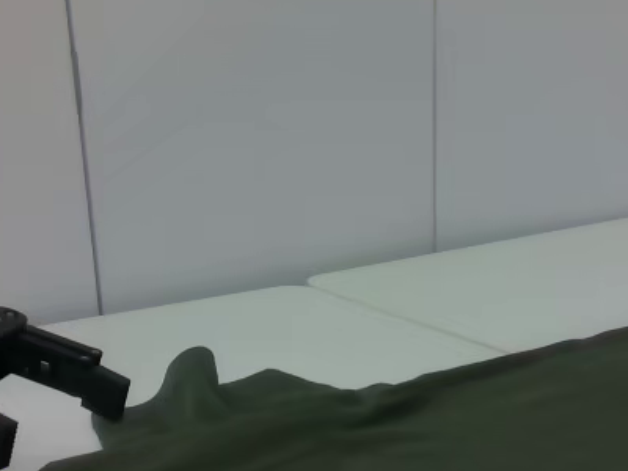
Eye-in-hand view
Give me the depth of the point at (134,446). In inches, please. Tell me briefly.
Looking through the camera, the point at (134,446) is about 20.8 in away.
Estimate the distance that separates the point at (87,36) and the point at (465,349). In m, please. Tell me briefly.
The estimated distance from the point at (465,349) to the point at (87,36) is 0.413 m.
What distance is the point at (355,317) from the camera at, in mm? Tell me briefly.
Measured from the camera, the point at (355,317) is 806 mm away.
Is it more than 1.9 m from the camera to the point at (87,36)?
no
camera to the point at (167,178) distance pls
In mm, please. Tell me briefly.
The depth of the point at (167,178) is 883 mm.
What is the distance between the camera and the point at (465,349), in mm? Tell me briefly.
From where the picture was taken, the point at (465,349) is about 710 mm away.
